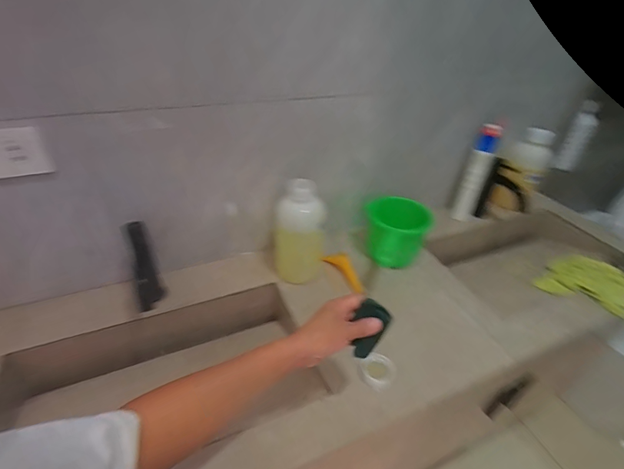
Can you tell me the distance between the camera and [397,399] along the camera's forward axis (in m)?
0.521

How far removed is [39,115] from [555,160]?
1.394m

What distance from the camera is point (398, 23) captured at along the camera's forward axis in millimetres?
621

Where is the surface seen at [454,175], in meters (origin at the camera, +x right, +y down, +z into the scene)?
(0.370, -0.152, 0.880)

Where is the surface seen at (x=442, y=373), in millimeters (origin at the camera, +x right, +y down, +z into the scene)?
(218, 231, 562)

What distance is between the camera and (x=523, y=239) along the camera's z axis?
3.232 ft

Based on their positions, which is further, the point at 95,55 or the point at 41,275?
the point at 41,275

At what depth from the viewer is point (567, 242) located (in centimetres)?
93.9

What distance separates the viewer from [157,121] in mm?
574

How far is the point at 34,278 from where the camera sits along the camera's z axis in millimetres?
637

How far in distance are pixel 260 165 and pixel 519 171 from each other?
2.316 feet

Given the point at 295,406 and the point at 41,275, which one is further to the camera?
the point at 41,275

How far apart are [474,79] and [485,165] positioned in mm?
211

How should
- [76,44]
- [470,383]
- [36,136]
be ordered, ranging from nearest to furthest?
[76,44], [36,136], [470,383]

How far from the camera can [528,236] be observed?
982 millimetres

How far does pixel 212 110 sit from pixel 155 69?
0.444ft

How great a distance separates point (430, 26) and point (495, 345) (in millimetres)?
615

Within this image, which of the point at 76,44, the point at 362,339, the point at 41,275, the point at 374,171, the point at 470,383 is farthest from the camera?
the point at 374,171

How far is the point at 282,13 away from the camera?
1.827ft

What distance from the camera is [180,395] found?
0.364m

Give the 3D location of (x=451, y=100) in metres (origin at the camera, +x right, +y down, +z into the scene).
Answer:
(0.315, -0.303, 0.766)

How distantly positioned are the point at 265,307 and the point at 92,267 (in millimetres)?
351

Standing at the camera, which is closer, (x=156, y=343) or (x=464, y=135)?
(x=156, y=343)
